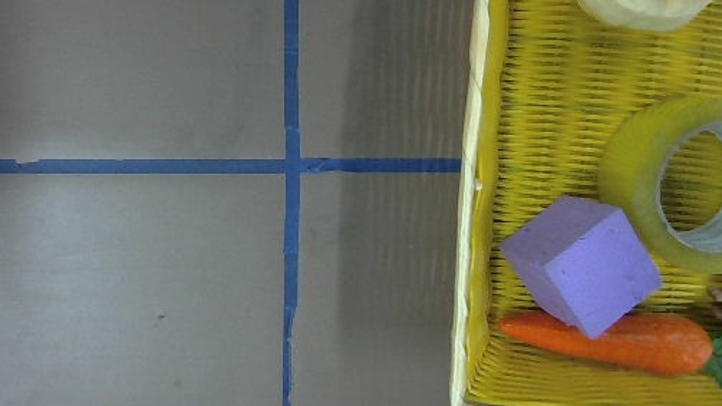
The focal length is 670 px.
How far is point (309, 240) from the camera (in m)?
0.47
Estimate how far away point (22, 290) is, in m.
0.47
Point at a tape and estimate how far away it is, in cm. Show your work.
Position in the image: (640, 149)
Edge pixels: (678, 99), (678, 266)
Size in pixels = 266 − 99 = 167 px
Real size ≈ 10.5 cm
Depth = focal length × real size / size in pixels = 670 × 10.5 / 167 = 42.1 cm
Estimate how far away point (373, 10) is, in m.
0.44
